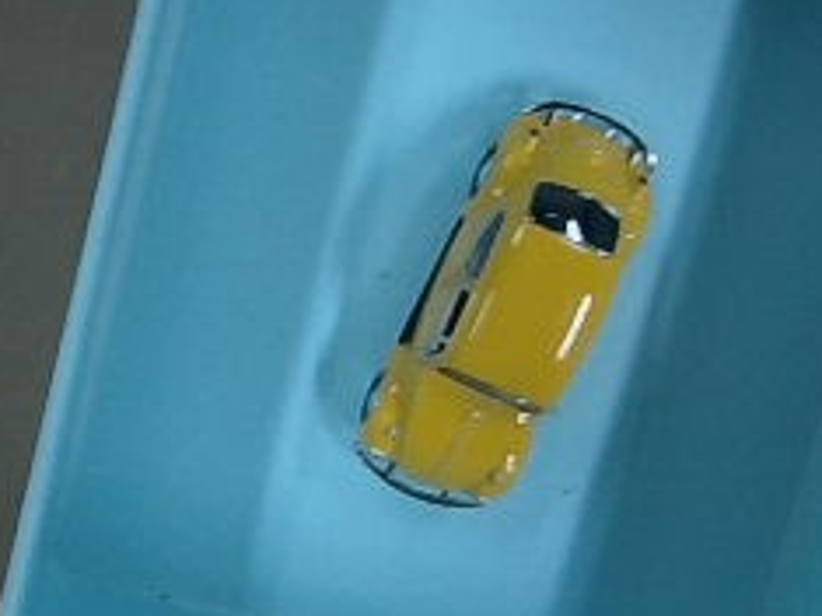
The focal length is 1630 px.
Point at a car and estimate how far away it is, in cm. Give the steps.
Pixel: (501, 327)
Edges: (420, 495), (604, 114)
Span in pixels = sqrt((604 - 420)^2 + (495 - 114)^2) = 423 px
Physical span: about 12.4 cm
Distance = focal length * physical span / span in pixels = 1630 * 12.4 / 423 = 47.8 cm
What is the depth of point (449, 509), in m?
0.499
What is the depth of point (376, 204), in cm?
48.2
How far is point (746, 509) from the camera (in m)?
0.500
